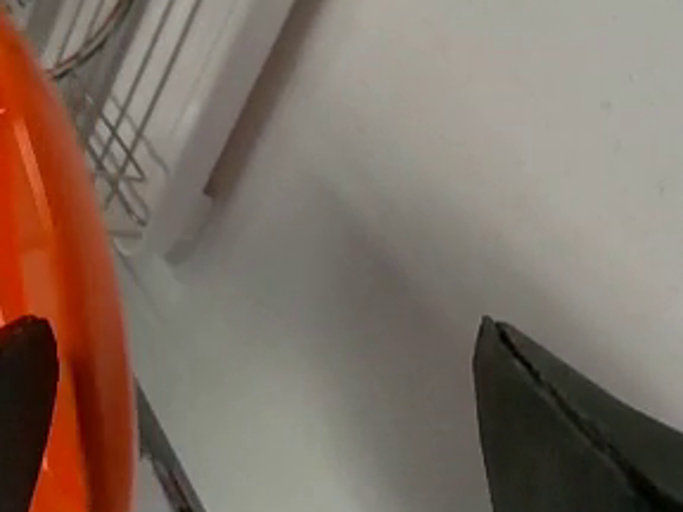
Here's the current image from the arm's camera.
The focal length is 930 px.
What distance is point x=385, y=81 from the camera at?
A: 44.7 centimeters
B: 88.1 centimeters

A: 44.7 centimeters

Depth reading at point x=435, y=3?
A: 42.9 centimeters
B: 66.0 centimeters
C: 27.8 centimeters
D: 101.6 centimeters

A: 42.9 centimeters

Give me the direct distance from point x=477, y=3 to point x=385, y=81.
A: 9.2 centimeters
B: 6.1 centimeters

B: 6.1 centimeters

